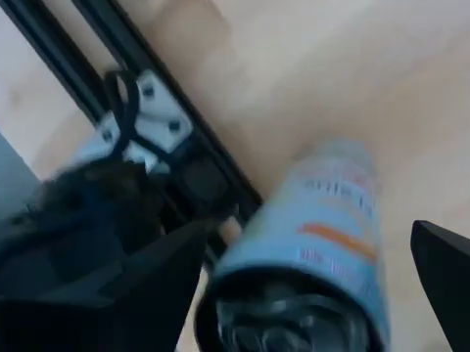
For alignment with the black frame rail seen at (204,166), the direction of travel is left.
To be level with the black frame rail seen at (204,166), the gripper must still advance 11.9 cm.
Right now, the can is 1.3 cm from the gripper tips.
